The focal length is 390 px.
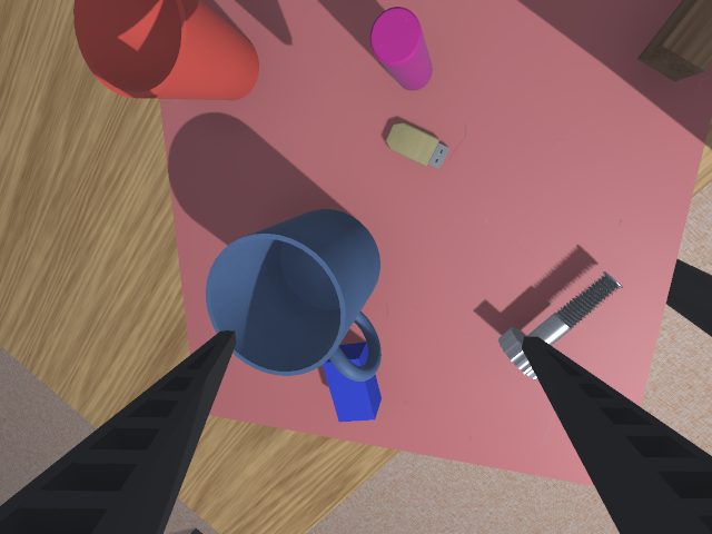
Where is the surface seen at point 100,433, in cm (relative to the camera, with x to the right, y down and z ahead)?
(-5.1, 3.4, 7.9)

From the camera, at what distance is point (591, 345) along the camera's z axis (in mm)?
299

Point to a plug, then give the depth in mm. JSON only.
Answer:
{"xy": [416, 145], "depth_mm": 283}

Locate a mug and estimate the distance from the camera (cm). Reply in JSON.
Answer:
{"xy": [297, 294], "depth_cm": 34.4}

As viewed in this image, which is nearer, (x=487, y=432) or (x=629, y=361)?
(x=629, y=361)

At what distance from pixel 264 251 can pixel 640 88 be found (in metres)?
0.28

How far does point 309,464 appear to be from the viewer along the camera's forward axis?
39.8 cm

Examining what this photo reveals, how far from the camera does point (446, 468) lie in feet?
4.80

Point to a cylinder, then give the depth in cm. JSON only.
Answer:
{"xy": [402, 47], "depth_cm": 19.5}

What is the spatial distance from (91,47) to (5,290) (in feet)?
1.15

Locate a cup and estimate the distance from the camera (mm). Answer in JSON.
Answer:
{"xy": [151, 45], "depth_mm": 266}

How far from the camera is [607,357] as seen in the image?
0.978 feet

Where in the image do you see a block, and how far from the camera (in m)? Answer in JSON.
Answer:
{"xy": [352, 393], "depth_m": 0.326}

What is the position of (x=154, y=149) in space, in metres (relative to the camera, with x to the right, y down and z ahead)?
(-0.177, -0.103, 0.345)

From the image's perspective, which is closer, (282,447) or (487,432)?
(487,432)

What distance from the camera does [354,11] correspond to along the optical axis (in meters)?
0.28

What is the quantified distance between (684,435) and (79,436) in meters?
2.49

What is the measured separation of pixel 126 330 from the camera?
410 mm

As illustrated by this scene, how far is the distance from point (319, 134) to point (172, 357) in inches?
10.67

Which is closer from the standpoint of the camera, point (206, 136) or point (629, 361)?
point (629, 361)

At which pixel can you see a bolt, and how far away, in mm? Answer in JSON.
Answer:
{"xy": [557, 322], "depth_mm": 275}

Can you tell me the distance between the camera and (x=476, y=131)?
279 mm

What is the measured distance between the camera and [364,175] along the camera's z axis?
0.31 m
